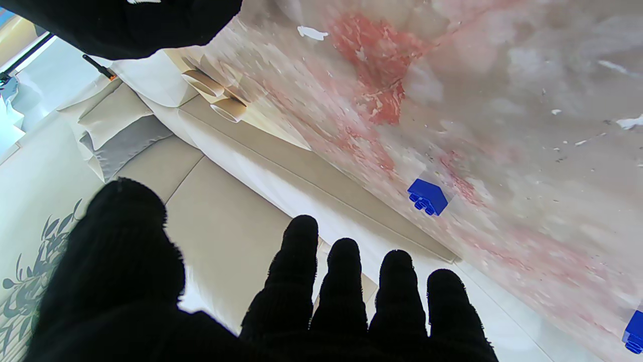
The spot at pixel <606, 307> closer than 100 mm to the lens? No
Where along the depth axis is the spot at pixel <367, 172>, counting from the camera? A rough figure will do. Maybe 41 cm.
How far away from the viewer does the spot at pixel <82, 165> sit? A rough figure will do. Maybe 72 cm.
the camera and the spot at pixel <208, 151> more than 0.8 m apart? No
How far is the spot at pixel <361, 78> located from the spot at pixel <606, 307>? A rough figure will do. Straight line: 29 cm.
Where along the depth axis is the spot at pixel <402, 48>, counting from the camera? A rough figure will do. I'd estimate 17 cm.
